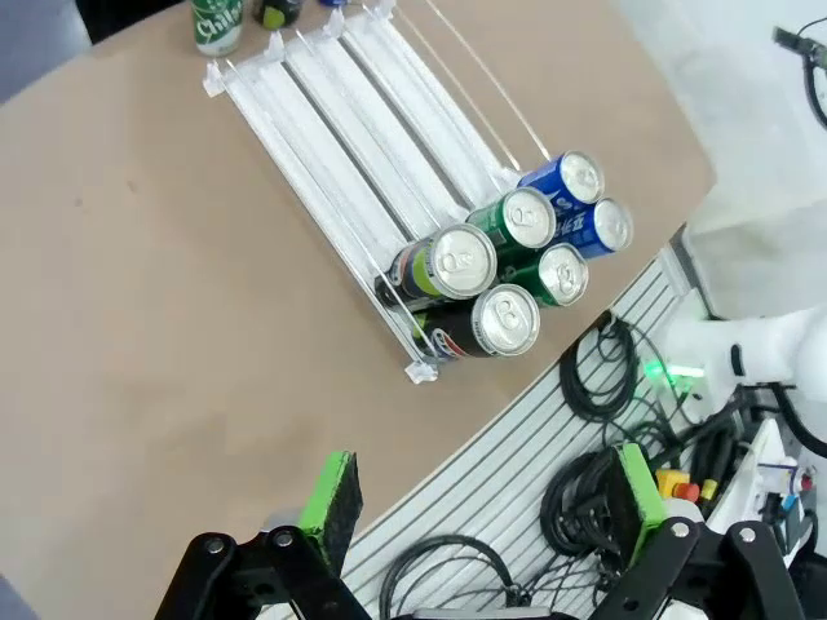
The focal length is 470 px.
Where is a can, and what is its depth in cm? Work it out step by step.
Position in the image: (492, 326)
Endpoints: (472, 301), (491, 356)
Apparent size = √((491 − 472)² + (356 − 301)²) = 58 px
True size ≈ 4.2 cm
Distance from the camera = focal length × true size / apparent size = 470 × 4.2 / 58 = 34.0 cm
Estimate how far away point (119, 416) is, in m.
0.362
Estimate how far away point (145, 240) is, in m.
0.383
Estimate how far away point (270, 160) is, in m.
0.431
